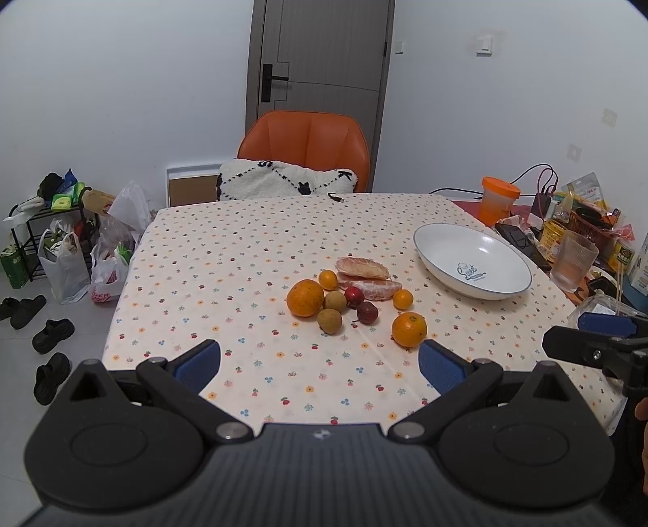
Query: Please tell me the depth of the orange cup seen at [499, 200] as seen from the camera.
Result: Measured from the camera, the orange cup seen at [499, 200] is 24.2 in away.
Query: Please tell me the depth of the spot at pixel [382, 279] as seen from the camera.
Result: Measured from the camera, the spot at pixel [382, 279] is 15.3 in away.
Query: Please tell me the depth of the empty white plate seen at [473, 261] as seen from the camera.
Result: Measured from the camera, the empty white plate seen at [473, 261] is 18.8 in away.
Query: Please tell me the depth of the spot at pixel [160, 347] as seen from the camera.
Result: Measured from the camera, the spot at pixel [160, 347] is 11.0 in away.
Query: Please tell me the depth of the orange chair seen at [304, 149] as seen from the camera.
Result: Measured from the camera, the orange chair seen at [304, 149] is 42.3 in away.
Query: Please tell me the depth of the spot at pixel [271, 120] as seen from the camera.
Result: Measured from the camera, the spot at pixel [271, 120] is 40.5 in away.
